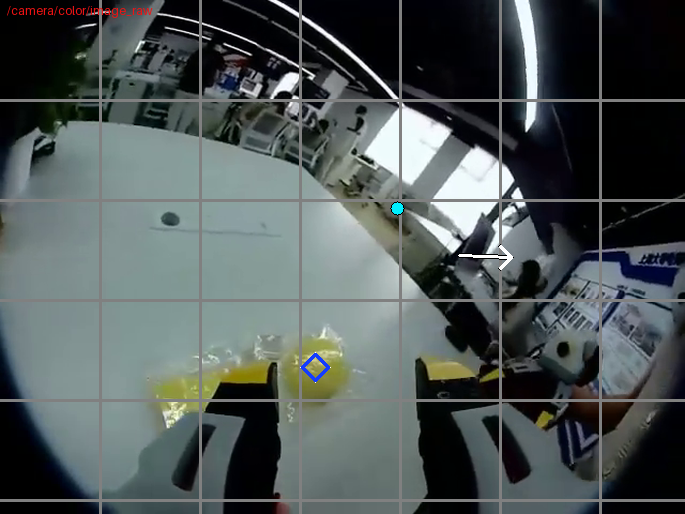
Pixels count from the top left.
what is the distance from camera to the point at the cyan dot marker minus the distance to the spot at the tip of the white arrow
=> 4.1 ft behind.
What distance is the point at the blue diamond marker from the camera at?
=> Approximately 0.8 ft.
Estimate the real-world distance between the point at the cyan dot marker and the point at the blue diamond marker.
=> Estimated: 15.7 ft.
